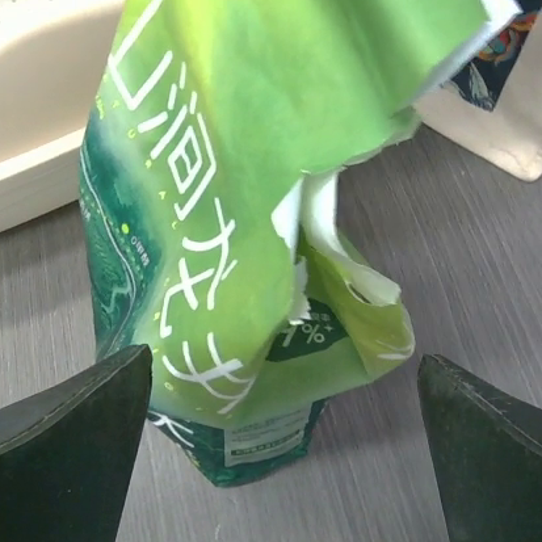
Prompt: Turning the picture 90 degrees clockwise into portrait, which half would hold the beige tote bag at (x=519, y=99), the top or bottom?
A) top
B) bottom
Response: B

Prompt: Where would you grab the beige tote bag at (x=519, y=99), its right or left side, to pull it in toward the middle of the image?
A) left
B) right
Response: A

